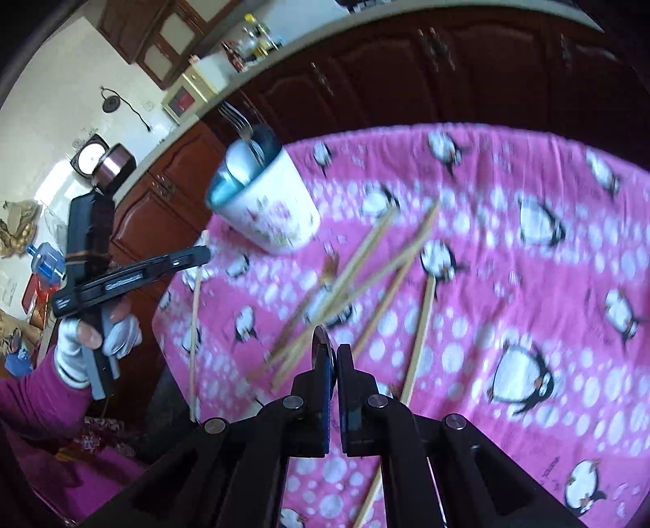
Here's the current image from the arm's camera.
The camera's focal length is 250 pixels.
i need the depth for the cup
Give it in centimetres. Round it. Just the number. 27
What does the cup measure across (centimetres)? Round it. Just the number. 10
